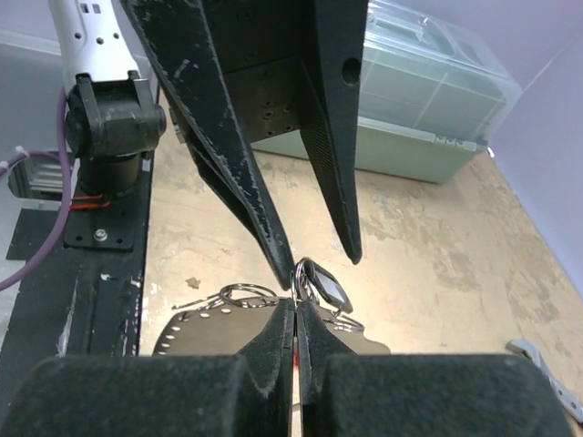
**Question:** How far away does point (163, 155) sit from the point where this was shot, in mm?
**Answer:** 561 mm or so.

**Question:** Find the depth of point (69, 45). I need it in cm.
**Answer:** Estimated at 36.8 cm.

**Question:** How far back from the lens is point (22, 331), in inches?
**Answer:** 14.2 in or so.

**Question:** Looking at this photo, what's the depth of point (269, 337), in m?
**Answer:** 0.099 m from the camera.

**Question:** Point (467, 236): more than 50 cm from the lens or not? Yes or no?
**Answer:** yes

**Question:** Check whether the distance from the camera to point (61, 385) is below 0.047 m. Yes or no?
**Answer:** yes

